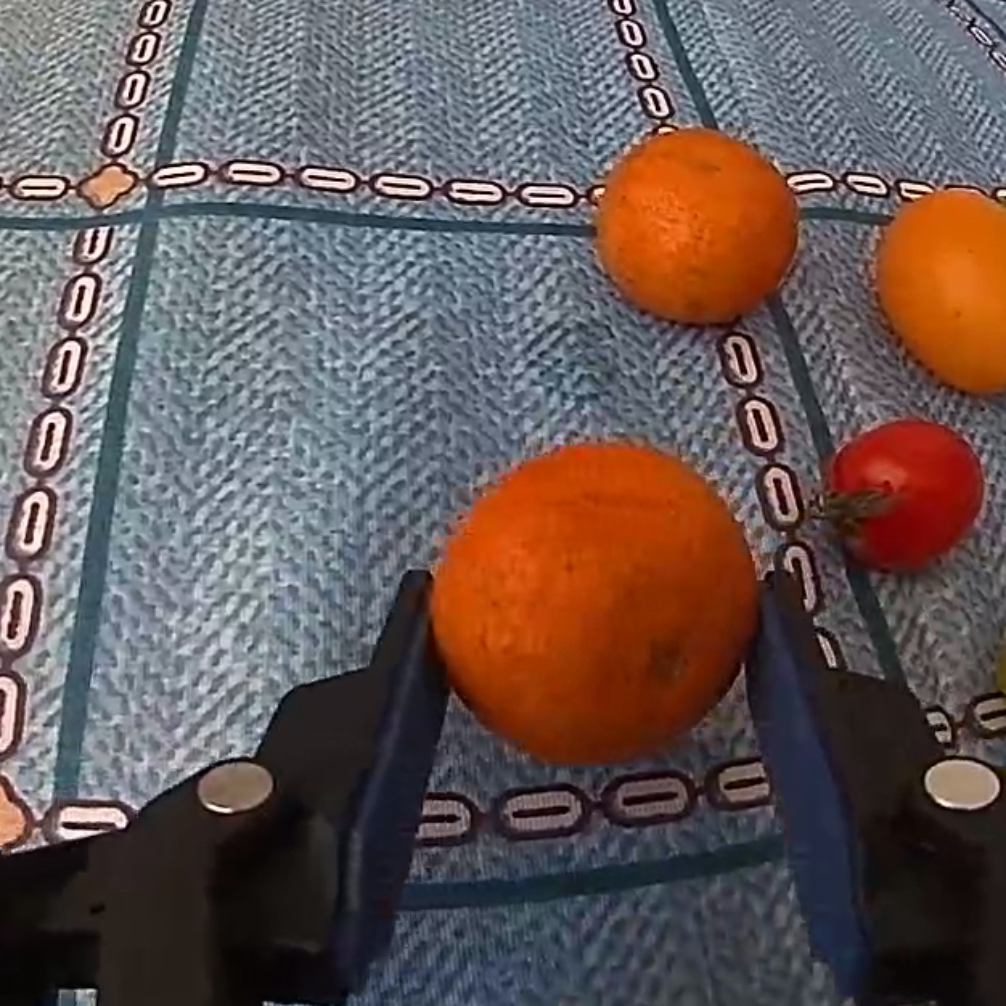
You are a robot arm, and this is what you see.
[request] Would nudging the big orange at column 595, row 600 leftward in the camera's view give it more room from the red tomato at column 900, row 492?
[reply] yes
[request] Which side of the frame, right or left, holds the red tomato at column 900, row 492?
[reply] right
